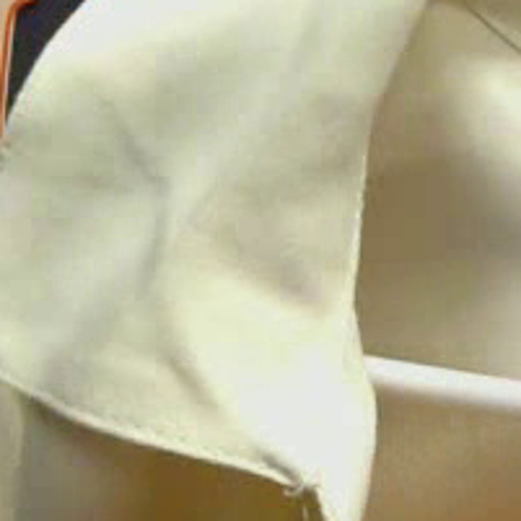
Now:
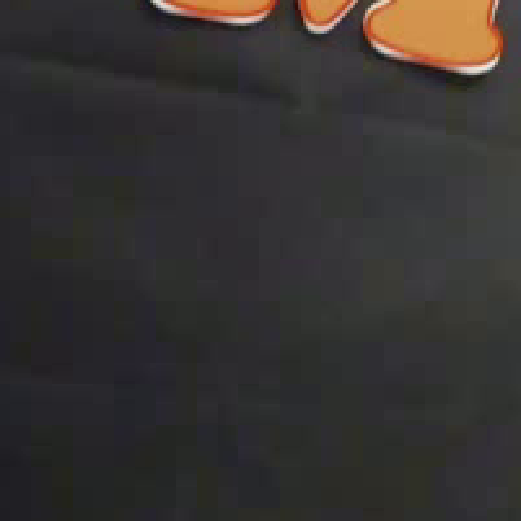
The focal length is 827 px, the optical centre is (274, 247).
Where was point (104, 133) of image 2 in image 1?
hidden
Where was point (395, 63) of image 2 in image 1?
out of view
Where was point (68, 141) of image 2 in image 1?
hidden
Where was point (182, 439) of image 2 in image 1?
out of view
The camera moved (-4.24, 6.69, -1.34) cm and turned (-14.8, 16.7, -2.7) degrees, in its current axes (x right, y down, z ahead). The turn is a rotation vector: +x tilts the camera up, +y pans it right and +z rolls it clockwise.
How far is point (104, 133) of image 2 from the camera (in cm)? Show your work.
In image 1: hidden, so can't triangulate
Depth ≈ 73.8 cm
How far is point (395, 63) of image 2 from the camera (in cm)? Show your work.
In image 1: out of view, so can't triangulate
Depth ≈ 75.0 cm
